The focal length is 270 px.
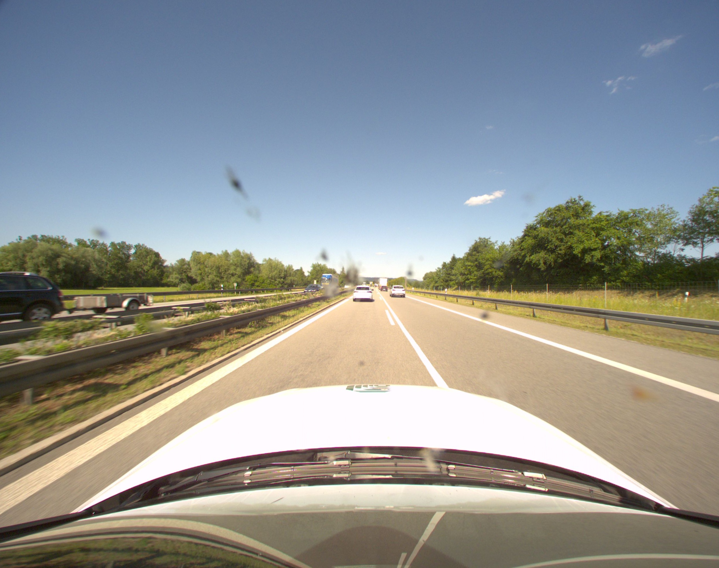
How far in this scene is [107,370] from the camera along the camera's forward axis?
164 inches

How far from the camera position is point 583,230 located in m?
41.8

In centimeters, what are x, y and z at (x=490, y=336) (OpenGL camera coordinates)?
(367, -155, -784)

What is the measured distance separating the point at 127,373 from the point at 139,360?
479mm

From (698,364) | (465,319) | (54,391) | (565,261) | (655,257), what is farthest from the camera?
(565,261)

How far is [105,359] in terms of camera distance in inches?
144

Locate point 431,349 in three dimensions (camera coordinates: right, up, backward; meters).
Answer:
(1.55, -1.53, -6.26)

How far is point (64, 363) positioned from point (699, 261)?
45530mm

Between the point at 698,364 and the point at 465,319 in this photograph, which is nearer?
the point at 698,364

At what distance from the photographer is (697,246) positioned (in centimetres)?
2902

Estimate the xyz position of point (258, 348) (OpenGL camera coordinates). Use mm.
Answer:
(-2531, -1556, -6395)

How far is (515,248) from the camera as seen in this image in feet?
188

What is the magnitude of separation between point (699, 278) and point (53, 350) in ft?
151

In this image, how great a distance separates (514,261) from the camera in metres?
59.5

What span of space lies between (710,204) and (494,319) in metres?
35.1

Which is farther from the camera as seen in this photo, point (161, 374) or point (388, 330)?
point (388, 330)

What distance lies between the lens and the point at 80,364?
10.9ft

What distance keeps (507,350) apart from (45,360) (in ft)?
24.6

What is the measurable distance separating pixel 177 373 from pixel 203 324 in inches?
58.7

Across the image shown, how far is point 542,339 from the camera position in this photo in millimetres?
7402

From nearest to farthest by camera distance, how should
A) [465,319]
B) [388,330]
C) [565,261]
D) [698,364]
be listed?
[698,364] < [388,330] < [465,319] < [565,261]

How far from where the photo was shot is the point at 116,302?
12.3 m

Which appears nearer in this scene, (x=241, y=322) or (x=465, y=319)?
(x=241, y=322)
